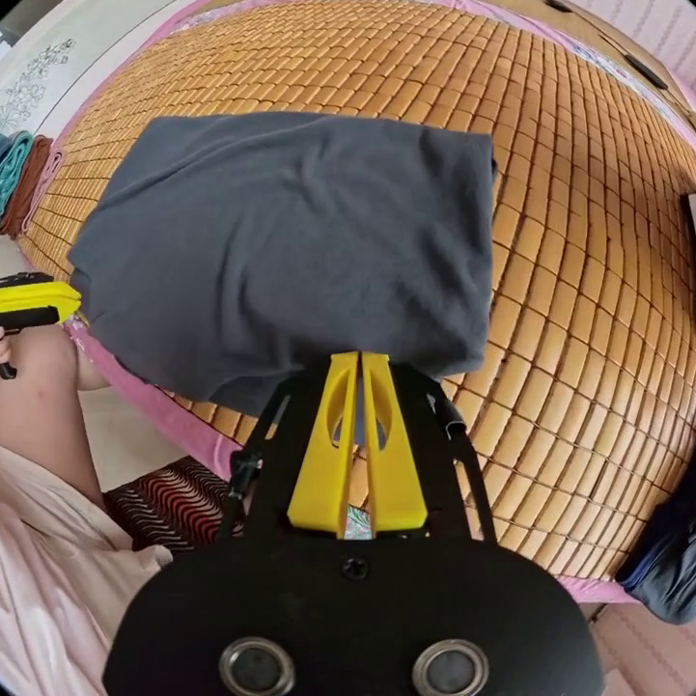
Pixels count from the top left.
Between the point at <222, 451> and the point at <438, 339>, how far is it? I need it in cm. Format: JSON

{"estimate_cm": 19.7}

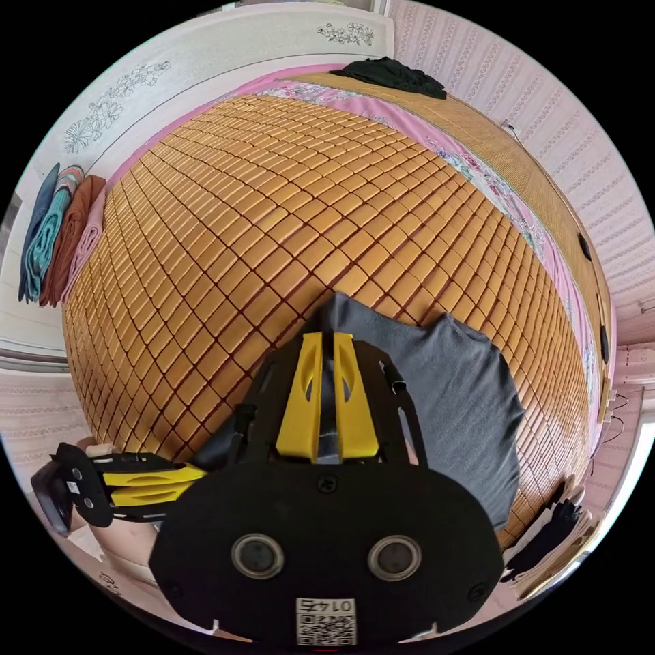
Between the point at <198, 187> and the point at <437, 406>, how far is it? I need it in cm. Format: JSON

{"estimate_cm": 44.3}

